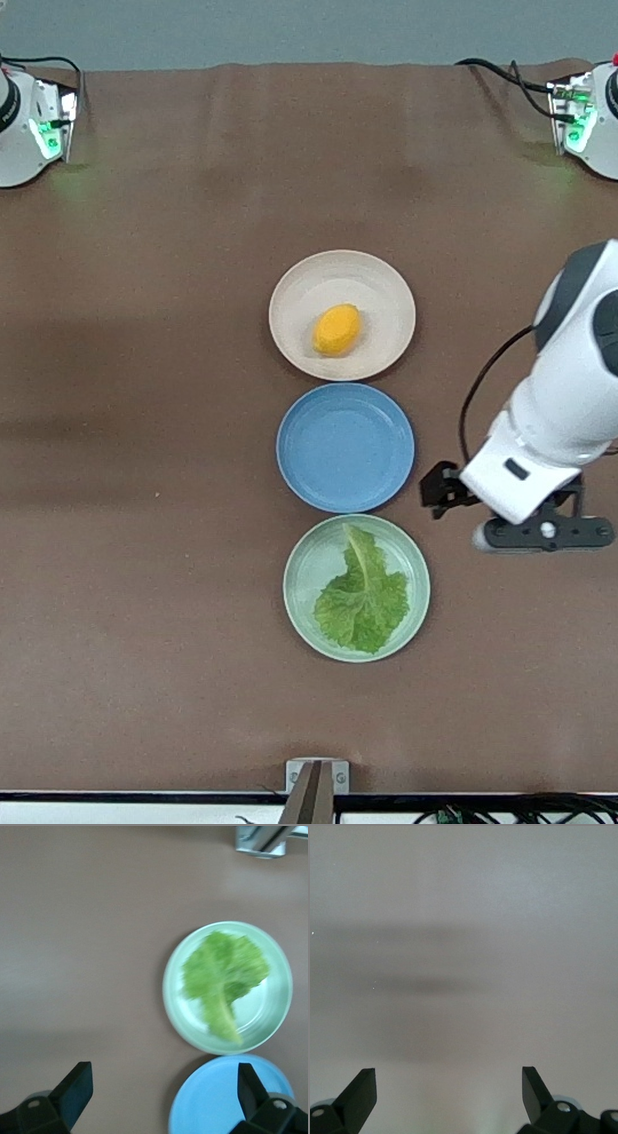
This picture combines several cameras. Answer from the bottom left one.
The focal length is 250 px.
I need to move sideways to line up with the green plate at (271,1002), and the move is 15.7 cm right.
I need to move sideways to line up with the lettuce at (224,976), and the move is 7.5 cm right.
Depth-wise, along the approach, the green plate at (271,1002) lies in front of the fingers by 23.7 cm.
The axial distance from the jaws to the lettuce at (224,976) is 21.0 cm.
